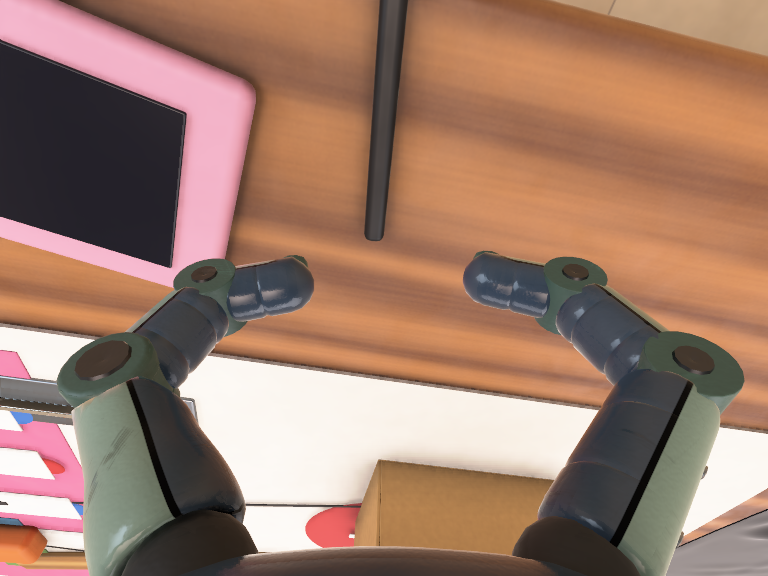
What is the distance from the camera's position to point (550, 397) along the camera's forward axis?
319 mm

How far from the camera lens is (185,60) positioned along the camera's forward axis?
0.164 m

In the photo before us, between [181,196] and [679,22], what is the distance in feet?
3.281

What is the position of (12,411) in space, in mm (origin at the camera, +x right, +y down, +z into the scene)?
(-305, 101, 330)

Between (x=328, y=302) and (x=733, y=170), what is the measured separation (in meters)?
0.228

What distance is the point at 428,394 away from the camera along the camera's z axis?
311 millimetres

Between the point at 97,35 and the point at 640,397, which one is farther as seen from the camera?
the point at 97,35

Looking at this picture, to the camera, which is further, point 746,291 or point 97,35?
point 746,291

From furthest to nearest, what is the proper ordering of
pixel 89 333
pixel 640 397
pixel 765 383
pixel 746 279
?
1. pixel 765 383
2. pixel 89 333
3. pixel 746 279
4. pixel 640 397

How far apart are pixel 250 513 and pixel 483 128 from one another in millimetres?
469

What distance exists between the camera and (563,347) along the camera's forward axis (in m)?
0.282

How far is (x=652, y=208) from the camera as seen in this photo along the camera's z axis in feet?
0.701

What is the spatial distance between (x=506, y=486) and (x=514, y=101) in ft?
1.115

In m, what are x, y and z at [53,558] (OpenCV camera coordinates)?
(-0.443, 0.362, 0.539)

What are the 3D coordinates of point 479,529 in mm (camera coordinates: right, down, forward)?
(82, 206, 344)

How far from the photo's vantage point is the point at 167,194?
0.196m

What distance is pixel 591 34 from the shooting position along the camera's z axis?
0.165 m

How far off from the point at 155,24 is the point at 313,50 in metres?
0.065

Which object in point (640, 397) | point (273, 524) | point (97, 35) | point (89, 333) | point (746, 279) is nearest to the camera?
point (640, 397)

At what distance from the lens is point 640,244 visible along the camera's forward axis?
0.748 ft

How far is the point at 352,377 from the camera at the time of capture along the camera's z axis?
29.9 centimetres

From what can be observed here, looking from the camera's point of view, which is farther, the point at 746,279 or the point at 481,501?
the point at 481,501

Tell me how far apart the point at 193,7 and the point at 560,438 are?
381 mm
